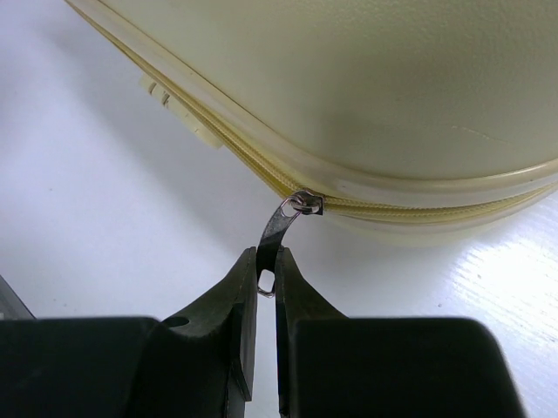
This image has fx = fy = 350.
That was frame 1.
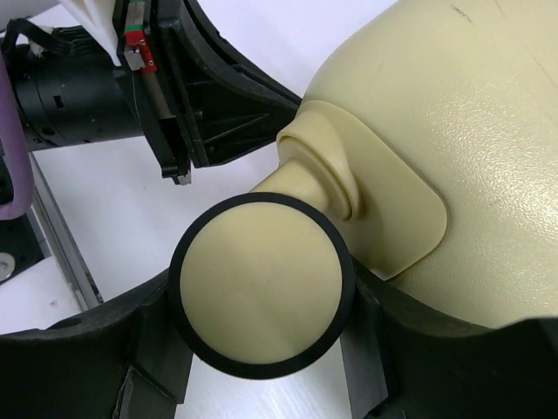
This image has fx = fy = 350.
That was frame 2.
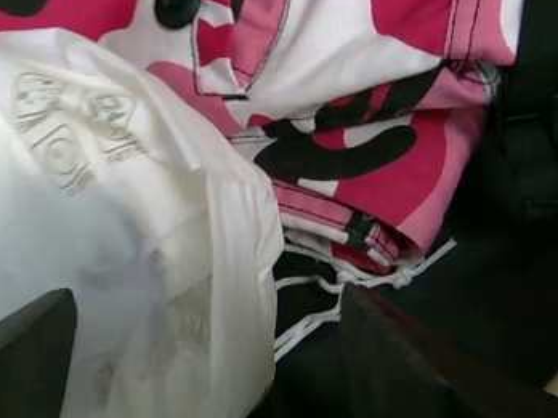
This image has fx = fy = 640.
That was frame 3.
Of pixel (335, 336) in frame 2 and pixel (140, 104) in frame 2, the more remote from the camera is pixel (140, 104) in frame 2.
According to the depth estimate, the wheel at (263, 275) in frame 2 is 0.10 m from the camera.
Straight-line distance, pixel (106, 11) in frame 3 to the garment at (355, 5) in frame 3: 0.10 m.
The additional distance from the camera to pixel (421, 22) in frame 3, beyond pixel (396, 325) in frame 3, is 0.10 m.
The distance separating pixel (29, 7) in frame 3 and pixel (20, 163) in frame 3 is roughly 0.13 m.
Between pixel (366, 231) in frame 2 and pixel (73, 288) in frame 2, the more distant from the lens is pixel (73, 288) in frame 2.
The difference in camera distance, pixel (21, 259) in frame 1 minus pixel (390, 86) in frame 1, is 0.23 m.
